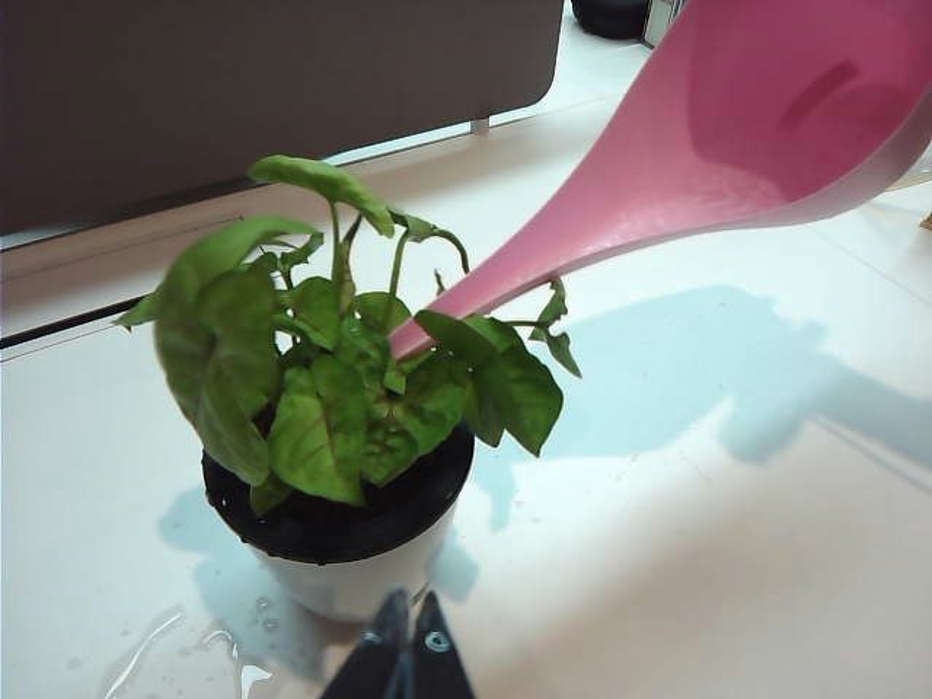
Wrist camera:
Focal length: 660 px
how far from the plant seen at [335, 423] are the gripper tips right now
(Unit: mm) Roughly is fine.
148 mm, roughly.

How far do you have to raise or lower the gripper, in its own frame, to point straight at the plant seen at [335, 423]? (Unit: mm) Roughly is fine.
The gripper should go 58 mm down.

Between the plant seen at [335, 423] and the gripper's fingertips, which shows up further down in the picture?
In the picture, the gripper's fingertips appear further down.

